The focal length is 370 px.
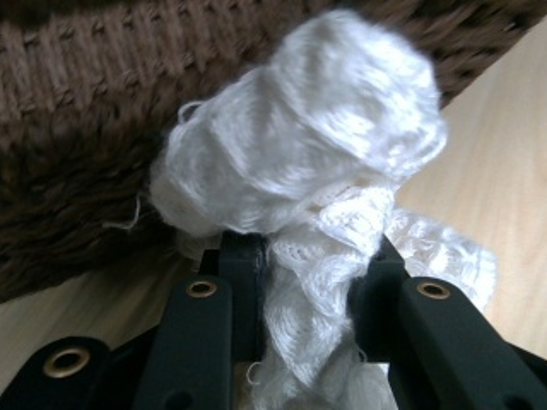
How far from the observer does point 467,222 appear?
153 millimetres

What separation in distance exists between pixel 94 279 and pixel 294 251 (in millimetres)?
76

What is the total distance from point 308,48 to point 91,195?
57 millimetres

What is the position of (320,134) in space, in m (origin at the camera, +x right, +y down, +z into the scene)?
(0.008, -0.012, 0.062)

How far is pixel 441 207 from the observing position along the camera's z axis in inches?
6.03

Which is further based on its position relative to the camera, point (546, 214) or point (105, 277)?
point (546, 214)

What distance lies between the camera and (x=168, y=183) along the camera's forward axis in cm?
7.1

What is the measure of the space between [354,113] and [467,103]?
142 mm

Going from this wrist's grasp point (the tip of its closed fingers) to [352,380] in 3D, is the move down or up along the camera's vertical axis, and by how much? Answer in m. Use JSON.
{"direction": "down", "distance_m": 0.028}

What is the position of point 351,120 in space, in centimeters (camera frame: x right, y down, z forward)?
(1.3, -1.4, 6.2)

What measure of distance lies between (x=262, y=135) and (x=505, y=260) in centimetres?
13.3

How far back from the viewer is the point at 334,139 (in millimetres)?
62

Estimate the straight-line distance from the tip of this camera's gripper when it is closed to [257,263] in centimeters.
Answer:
4.1

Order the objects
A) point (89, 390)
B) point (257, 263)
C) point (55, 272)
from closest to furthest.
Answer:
point (89, 390) < point (257, 263) < point (55, 272)

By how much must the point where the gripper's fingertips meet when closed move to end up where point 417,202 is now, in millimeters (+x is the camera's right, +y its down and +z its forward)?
(52, -9, 38)

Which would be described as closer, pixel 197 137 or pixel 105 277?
pixel 197 137

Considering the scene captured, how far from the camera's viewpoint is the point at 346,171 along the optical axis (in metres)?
0.066

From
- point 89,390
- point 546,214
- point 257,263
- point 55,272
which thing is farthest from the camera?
point 546,214

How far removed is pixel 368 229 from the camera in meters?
0.073

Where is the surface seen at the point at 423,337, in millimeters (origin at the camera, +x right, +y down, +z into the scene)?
(24, 21, 60)

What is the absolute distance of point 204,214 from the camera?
74mm

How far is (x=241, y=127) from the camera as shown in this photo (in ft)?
0.213

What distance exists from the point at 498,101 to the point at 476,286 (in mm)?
119

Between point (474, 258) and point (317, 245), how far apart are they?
5.8cm

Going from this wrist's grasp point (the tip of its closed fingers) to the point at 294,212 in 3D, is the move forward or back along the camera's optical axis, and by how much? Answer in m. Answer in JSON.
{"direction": "back", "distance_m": 0.042}

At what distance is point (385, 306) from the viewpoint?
7.5 centimetres

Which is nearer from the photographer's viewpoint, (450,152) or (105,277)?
(105,277)
